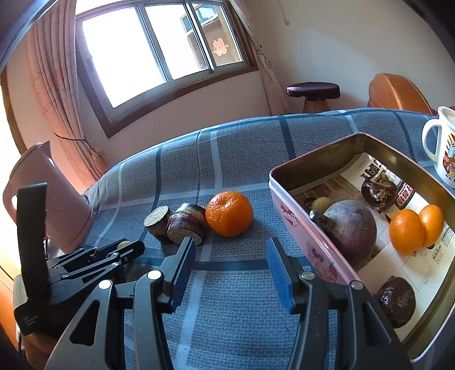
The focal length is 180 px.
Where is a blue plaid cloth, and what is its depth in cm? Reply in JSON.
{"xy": [231, 321], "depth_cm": 11.1}
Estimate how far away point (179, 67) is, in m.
1.14
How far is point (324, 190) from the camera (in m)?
0.18
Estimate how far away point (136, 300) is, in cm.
5.2
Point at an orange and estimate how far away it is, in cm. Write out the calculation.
Pixel: (229, 210)
Edges: (209, 225), (249, 201)
Apparent size = sqrt((249 - 209)^2 + (225 - 201)^2) = 47 px
Actual size ≈ 4.5 cm
Depth = focal length * actual size / apparent size = 180 * 4.5 / 47 = 17.2 cm
